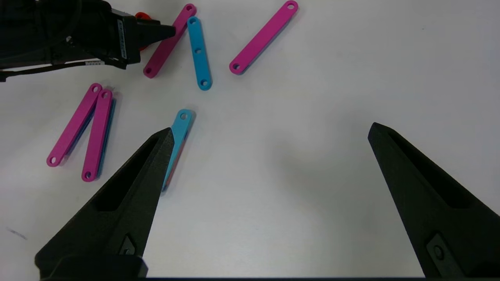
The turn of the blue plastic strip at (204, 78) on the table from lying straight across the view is 78°.
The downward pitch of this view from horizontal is 73°.
